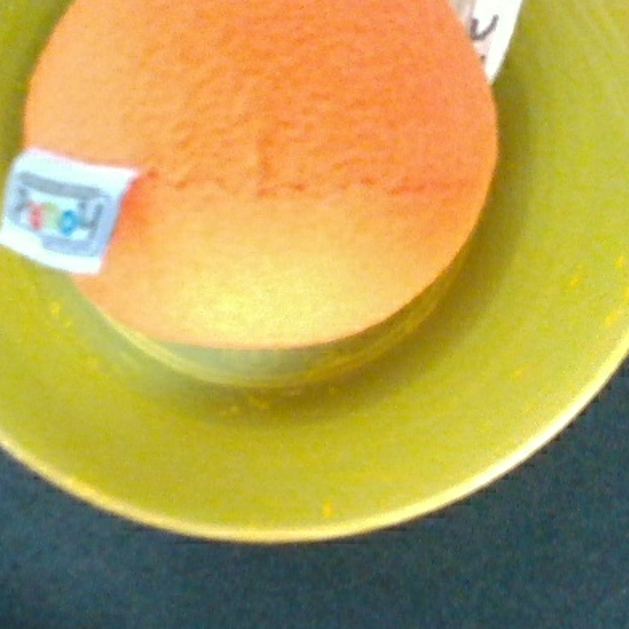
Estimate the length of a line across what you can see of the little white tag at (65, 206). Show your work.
True size ≈ 1.5 cm
Edge pixels: (52, 267), (75, 161)
Size in the image = √((75 - 52)² + (267 - 161)²) = 108 px
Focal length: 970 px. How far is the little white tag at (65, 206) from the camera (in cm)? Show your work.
Depth = focal length · true size / size in the image = 970 · 1.5 / 108 = 13.5 cm
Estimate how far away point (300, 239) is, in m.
0.128
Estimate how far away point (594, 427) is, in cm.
18.3
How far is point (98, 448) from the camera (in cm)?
14.9
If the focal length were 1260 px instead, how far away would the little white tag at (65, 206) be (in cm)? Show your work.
Depth = focal length · true size / size in the image = 1260 · 1.5 / 108 = 17.5 cm
